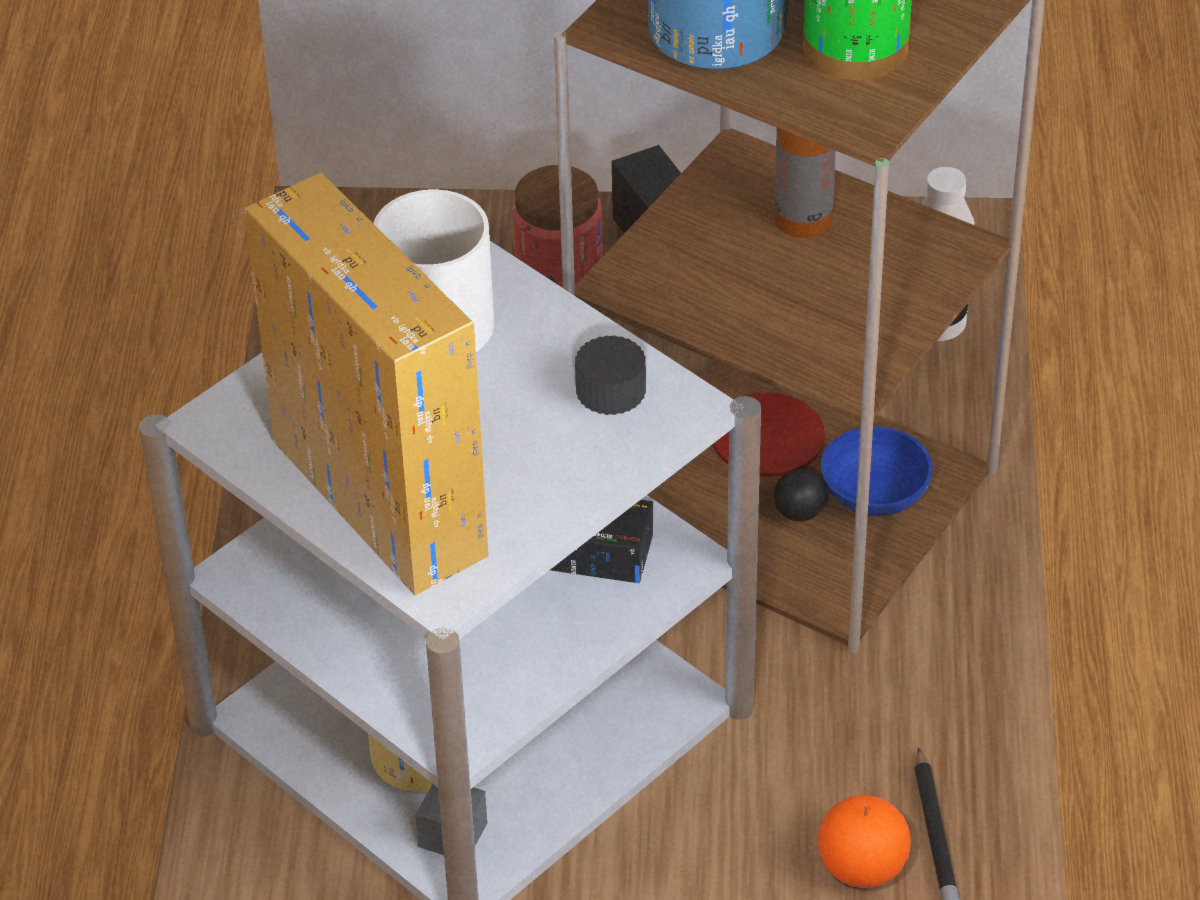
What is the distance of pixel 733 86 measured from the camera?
2.11m

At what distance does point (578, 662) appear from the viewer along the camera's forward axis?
218.1 cm

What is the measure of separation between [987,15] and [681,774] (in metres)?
0.58

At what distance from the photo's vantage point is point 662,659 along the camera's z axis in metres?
2.38

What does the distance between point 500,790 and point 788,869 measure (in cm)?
21.1

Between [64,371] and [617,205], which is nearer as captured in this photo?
[617,205]

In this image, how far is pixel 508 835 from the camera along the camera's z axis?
2267mm

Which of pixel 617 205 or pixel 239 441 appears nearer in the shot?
pixel 239 441

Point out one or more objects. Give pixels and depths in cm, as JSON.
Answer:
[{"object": "ball", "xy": [799, 495], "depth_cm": 244.8}, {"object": "cap", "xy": [610, 375], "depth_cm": 211.9}]

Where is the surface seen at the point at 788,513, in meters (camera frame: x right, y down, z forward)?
(0.142, 0.048, 2.457)

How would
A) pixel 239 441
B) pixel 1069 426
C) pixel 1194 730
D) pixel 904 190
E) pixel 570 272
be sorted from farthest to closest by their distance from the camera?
pixel 1069 426, pixel 1194 730, pixel 904 190, pixel 570 272, pixel 239 441

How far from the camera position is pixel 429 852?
2.26m

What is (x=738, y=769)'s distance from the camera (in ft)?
7.61

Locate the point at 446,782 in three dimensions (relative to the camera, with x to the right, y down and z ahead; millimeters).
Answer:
(-98, 213, 2085)

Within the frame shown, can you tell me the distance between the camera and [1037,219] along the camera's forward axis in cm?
383.8

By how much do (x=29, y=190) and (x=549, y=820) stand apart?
184.4 centimetres

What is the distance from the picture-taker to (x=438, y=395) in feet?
6.30

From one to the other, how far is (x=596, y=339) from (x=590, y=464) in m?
0.09
